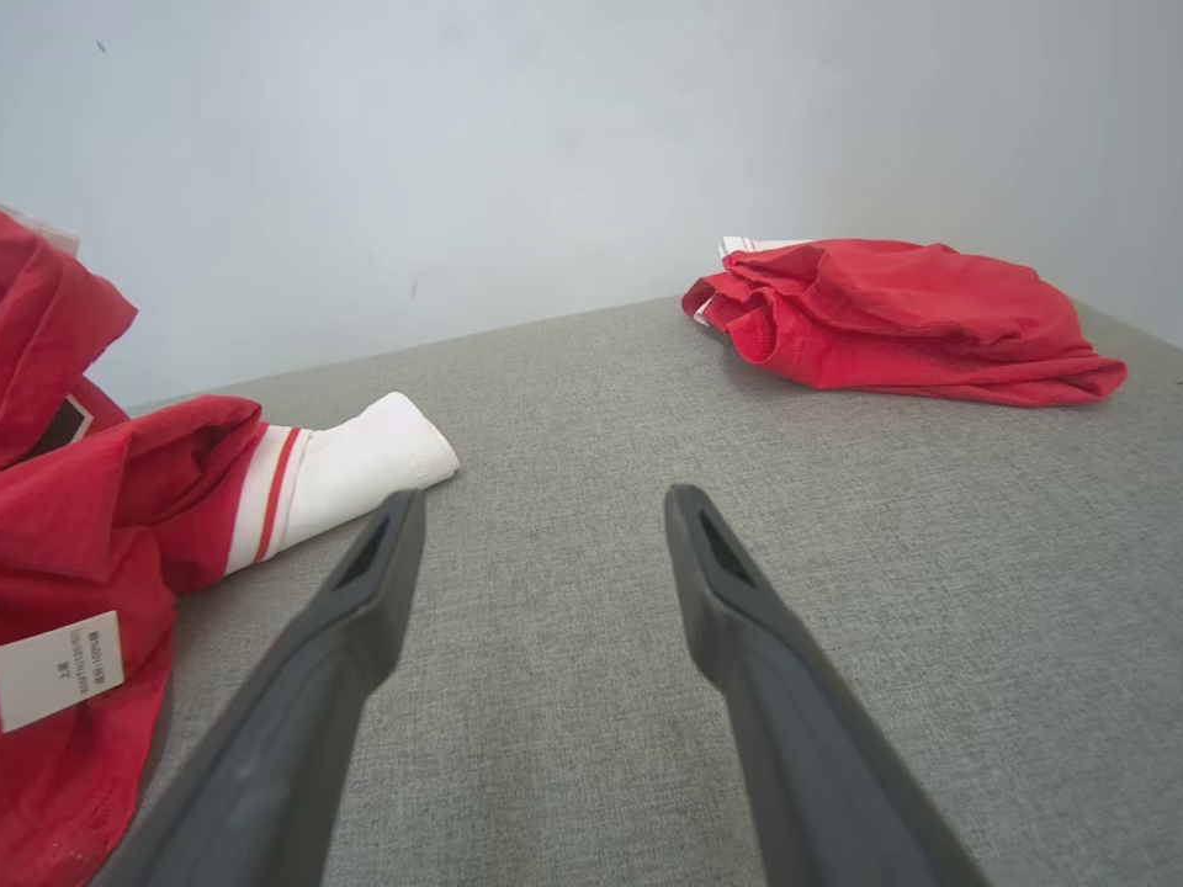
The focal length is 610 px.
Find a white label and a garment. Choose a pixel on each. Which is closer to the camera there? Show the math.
White label: pixel (58, 667), depth ≈ 16.5 cm
Garment: pixel (875, 315), depth ≈ 25.7 cm
Comparison: 16.5 < 25.7
Closer to the camera: white label
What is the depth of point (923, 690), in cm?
16.4
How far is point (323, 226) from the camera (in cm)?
52.7
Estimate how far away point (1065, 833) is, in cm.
13.4
